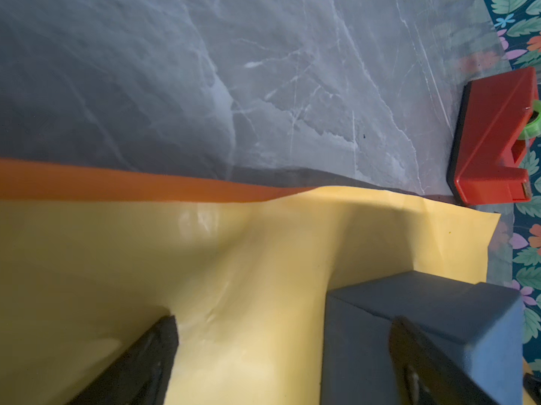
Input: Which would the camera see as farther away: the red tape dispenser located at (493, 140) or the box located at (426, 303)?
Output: red tape dispenser
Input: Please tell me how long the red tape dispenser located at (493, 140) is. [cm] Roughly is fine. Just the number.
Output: 16
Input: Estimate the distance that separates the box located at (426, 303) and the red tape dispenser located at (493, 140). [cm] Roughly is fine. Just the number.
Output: 24
